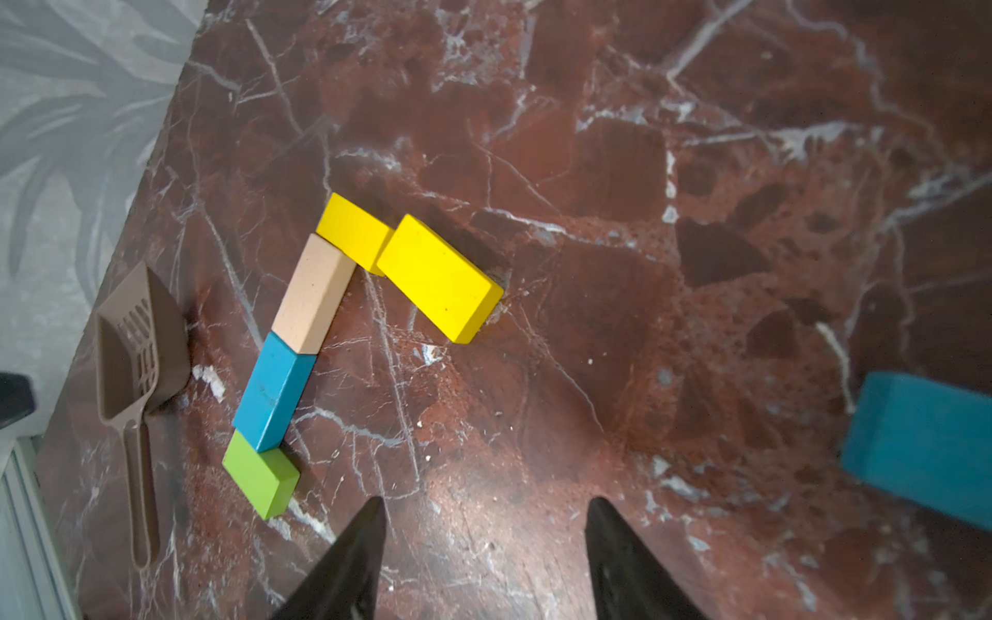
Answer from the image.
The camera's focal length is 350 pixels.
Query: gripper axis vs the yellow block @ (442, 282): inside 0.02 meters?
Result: no
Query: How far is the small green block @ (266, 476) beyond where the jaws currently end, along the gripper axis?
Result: Close to 74 millimeters.
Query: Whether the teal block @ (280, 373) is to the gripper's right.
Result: no
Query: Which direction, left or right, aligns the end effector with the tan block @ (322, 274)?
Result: Looks like left.
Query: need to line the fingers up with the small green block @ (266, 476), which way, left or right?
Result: Left, no doubt.
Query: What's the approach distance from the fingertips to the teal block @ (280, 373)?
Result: Estimated 100 millimeters.
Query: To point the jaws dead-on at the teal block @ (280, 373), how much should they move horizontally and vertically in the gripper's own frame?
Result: Go 118 millimeters left and 31 millimeters down.
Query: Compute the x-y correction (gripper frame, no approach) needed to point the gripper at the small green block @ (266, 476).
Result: It's 124 millimeters left and 78 millimeters down.
